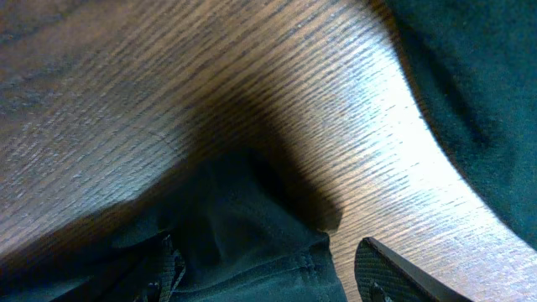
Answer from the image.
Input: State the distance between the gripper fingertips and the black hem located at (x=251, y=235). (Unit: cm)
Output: 0.7 cm.
